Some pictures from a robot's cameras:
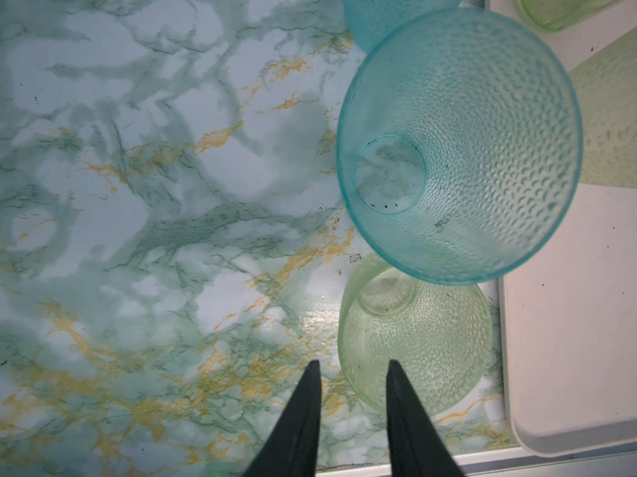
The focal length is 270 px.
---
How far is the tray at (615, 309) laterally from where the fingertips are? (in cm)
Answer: Right: 21.4 cm
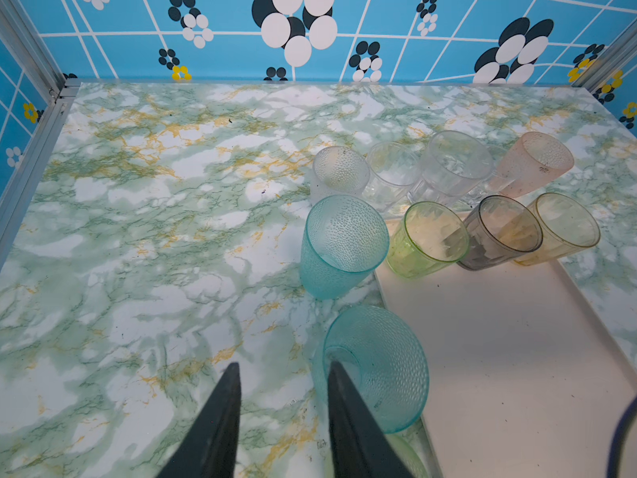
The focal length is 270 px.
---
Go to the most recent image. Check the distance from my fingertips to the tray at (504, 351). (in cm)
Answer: About 35.9 cm
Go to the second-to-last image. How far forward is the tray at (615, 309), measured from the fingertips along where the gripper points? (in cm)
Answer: About 9.9 cm
